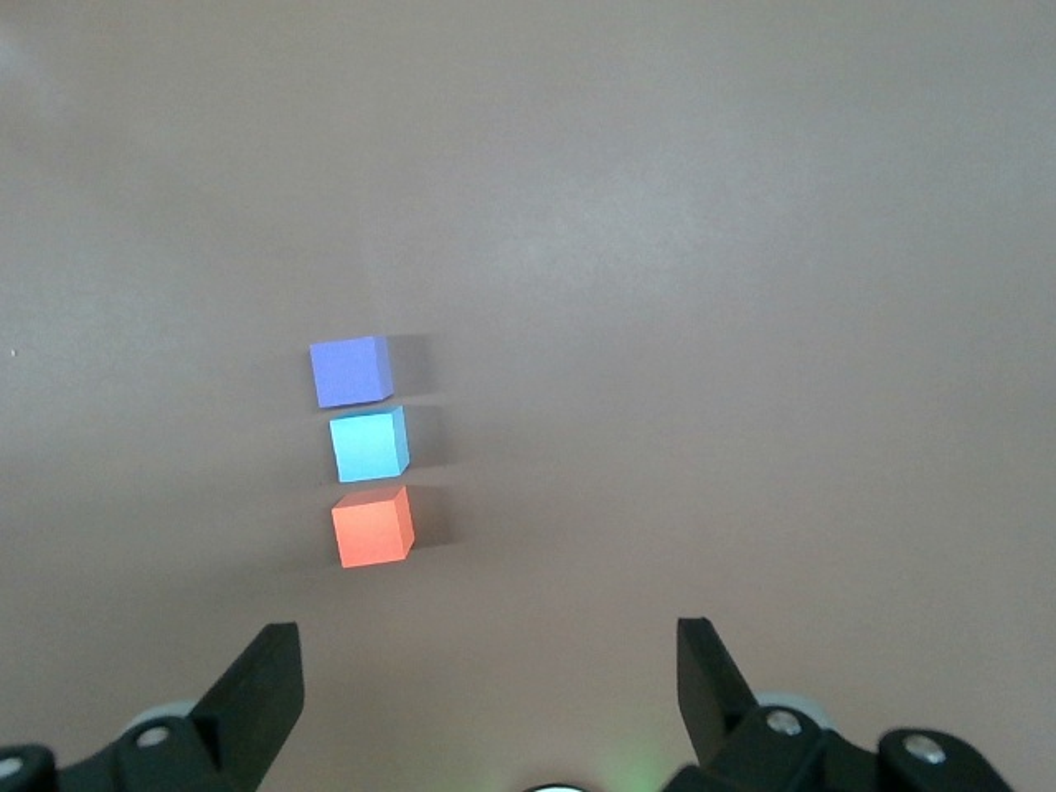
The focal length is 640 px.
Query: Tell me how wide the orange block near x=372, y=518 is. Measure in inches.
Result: About 2.9 in across.
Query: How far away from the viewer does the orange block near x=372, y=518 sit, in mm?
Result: The depth is 614 mm.
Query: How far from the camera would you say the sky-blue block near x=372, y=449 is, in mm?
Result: 611 mm, roughly.
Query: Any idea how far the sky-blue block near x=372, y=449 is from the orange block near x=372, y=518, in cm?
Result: 6.7 cm or so.
